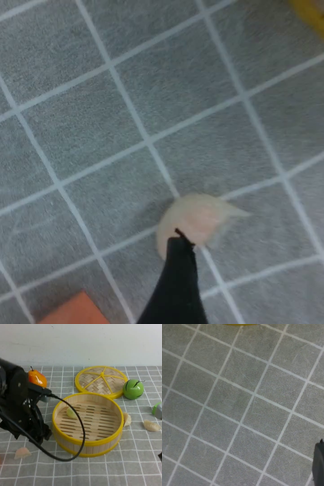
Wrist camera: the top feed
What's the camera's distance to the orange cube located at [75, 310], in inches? Roughly 7.3 inches from the viewpoint.
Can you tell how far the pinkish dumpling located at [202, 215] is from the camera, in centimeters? Roughly 18.8 centimeters.
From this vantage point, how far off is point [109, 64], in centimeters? Approximately 18.3 centimeters.
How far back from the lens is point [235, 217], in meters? Roughly 0.188 meters from the viewpoint.
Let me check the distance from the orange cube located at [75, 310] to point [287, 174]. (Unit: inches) It's about 4.5 inches.
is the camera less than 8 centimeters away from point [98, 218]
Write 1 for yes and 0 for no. 0
